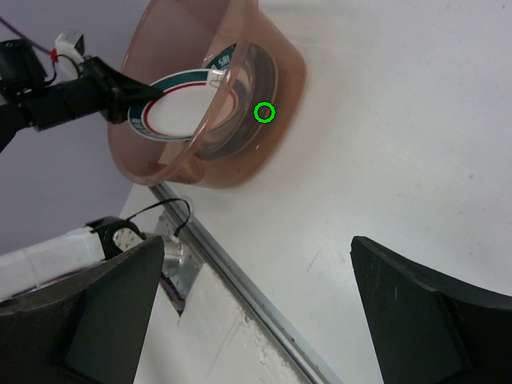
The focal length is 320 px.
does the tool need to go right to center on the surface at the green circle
yes
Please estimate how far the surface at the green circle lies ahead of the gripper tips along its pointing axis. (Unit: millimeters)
about 347mm
